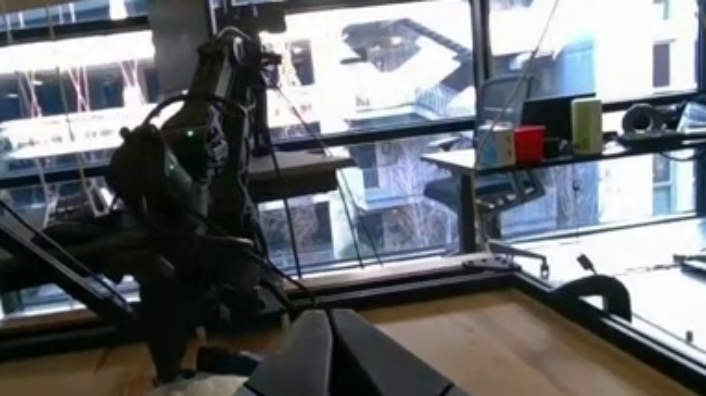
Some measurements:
How far does the camera sit from the point at (x=614, y=41) in feet?
Answer:
12.2ft
Can you tell if the point at (x=577, y=104) is more than 10ft away from the camera?
Answer:
no
Tell me: the point at (x=614, y=63) or the point at (x=542, y=298), which is nearer the camera?
Answer:
the point at (x=542, y=298)
distance from camera to the point at (x=436, y=26) in feet?
Answer:
11.8ft
Depth estimate for the point at (x=39, y=128), please. Give it in feet.
Answer:
10.6ft
How far off is the point at (x=593, y=250) from whoever took this picture in feet?
Answer:
12.0ft
how far apart the point at (x=614, y=63) and the point at (x=614, y=41)
Give it in feet.
Answer:
0.4ft
